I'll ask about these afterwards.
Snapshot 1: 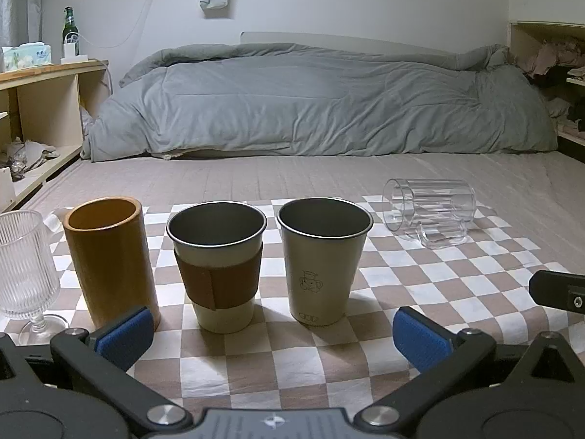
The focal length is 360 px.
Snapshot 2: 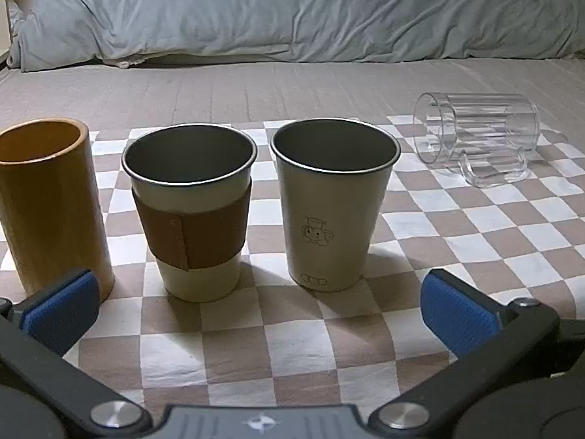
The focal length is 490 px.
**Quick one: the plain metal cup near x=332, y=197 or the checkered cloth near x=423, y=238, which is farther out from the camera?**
Between the checkered cloth near x=423, y=238 and the plain metal cup near x=332, y=197, the more distant from the lens is the checkered cloth.

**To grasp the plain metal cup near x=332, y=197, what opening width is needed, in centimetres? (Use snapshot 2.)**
Measured across, the plain metal cup near x=332, y=197 comes to 6.8cm.

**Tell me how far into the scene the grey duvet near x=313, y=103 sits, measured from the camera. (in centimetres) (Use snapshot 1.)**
Measured from the camera, the grey duvet near x=313, y=103 is 115.5cm away.

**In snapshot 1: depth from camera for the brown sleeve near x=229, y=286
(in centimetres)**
From the lens, the brown sleeve near x=229, y=286 is about 29.5cm away.

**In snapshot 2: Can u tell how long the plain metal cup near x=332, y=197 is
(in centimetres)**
Physically, the plain metal cup near x=332, y=197 is about 12.0cm in length.

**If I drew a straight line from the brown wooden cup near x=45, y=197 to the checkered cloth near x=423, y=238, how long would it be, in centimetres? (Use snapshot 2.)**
The direct distance between the brown wooden cup near x=45, y=197 and the checkered cloth near x=423, y=238 works out to 29.2cm.

